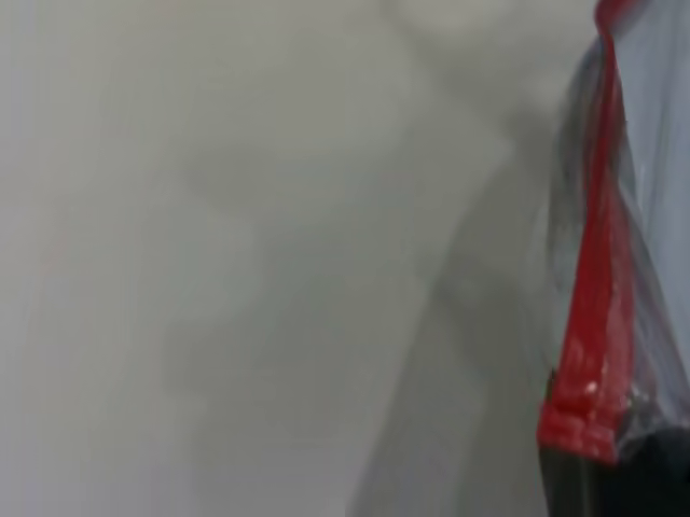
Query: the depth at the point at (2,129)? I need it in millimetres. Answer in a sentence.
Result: From the lens, the point at (2,129) is about 288 millimetres away.
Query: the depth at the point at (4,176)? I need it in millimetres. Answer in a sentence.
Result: From the lens, the point at (4,176) is about 278 millimetres away.
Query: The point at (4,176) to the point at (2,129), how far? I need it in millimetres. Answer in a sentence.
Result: Going straight from the point at (4,176) to the point at (2,129) covers 25 millimetres.
